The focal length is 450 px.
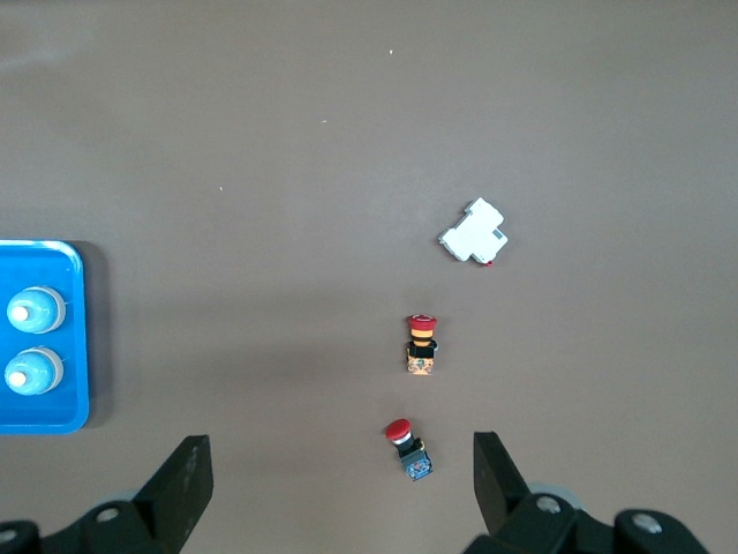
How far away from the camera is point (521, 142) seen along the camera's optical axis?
0.60 metres

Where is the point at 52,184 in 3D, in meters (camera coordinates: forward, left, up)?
(0.604, 0.436, 0.129)

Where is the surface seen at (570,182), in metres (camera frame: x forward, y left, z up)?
(0.609, -0.272, 0.131)

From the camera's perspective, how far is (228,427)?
634 mm

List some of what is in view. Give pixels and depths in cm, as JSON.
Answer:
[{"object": "bells", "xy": [35, 309], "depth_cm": 57.9}]

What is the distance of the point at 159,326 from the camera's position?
2.039 feet

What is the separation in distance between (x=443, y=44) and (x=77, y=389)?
0.67 metres

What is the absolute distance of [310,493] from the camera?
644 millimetres

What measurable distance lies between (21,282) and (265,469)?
1.408 feet

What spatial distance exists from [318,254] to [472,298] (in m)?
0.22

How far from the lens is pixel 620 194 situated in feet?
2.00

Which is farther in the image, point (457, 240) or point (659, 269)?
point (659, 269)

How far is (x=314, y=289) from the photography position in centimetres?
61.8

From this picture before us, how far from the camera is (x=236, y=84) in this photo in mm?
595

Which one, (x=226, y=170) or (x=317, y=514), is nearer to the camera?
(x=226, y=170)

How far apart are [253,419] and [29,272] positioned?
37.0cm

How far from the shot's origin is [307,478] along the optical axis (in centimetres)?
64.2

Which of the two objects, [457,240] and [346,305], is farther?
[346,305]
